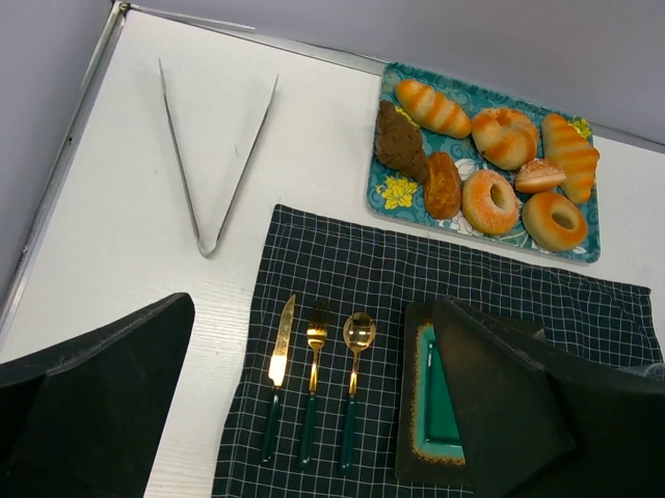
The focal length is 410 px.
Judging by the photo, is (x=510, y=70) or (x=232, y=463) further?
(x=510, y=70)

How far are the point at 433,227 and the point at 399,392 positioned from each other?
0.765 feet

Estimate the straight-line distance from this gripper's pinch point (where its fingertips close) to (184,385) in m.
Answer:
0.367

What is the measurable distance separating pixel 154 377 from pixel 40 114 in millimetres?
519

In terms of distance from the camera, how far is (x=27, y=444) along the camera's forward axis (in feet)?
0.225

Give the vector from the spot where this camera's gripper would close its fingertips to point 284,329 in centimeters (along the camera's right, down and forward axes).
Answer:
(-4.8, 7.3, 34.5)

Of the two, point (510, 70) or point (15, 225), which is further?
point (510, 70)

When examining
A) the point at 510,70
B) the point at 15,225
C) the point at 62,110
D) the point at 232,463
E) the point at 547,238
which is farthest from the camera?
the point at 510,70

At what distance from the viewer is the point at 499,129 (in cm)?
59.7

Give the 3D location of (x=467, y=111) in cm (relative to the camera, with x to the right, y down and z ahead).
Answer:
(22.3, -23.2, 65.0)

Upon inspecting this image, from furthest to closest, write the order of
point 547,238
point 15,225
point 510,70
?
point 510,70 → point 547,238 → point 15,225

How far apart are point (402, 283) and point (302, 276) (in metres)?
0.134

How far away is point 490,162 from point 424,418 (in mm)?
391

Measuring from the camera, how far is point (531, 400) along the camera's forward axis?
3.05 inches

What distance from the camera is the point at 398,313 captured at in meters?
0.527

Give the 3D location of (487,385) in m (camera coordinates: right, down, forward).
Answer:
(0.039, 0.032, 0.099)

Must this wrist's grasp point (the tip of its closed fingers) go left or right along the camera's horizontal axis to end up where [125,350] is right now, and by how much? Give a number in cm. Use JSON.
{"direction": "left", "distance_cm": 4.5}

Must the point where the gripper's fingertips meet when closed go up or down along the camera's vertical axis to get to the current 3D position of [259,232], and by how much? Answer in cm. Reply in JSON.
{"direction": "up", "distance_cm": 4.6}

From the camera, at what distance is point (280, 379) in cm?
47.6

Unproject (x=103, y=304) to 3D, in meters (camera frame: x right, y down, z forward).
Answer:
(-0.258, 0.056, 0.462)

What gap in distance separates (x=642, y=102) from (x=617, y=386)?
32.49 inches

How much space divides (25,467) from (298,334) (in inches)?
17.07

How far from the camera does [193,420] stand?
1.465ft

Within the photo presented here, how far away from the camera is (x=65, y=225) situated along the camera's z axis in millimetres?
478

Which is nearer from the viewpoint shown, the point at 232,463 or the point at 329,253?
the point at 232,463

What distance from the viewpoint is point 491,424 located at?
0.097m

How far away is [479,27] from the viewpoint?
57.8 centimetres
